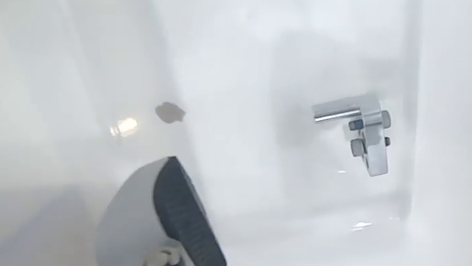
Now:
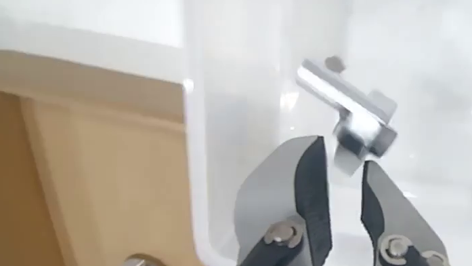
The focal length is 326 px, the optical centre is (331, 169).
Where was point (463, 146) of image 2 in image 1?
[361, 160]
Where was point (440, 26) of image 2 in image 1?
[282, 32]
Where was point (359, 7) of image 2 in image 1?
[173, 35]
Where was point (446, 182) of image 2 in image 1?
[357, 203]
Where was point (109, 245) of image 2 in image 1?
out of view
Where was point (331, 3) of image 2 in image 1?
[136, 40]
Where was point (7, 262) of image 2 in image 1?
out of view
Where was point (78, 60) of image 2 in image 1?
out of view
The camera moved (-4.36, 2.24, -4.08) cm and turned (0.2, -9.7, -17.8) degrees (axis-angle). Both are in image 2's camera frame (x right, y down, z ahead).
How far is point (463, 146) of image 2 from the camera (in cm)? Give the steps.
In image 1: (361, 160)
Lens distortion: small
With the camera's turn undone = (361, 160) rotated by (-0.2, 9.7, 17.8) degrees = (418, 179)
Disparity in x = 418 - 463 = -45 px
Pixels from centre = 418 - 331 = 87 px
Depth = (focal length · move right - pixels from centre · move ahead) / disparity = (326 · (-4.36) - 87 · (-4.08)) / (-45) = (-1421.36 - (-354.96)) / (-45) = -1066.4 / (-45) = 23.7 cm
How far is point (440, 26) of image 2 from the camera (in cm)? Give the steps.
In image 1: (282, 32)
Lens distortion: small
With the camera's turn undone = (282, 32) rotated by (-0.2, 9.7, 17.8) degrees = (381, 33)
Disparity in x = 381 - 440 = -59 px
Pixels from centre = 381 - 331 = 50 px
Depth = (focal length · move right - pixels from centre · move ahead) / disparity = (326 · (-4.36) - 50 · (-4.08)) / (-59) = (-1421.36 - (-204)) / (-59) = -1217.36 / (-59) = 20.6 cm
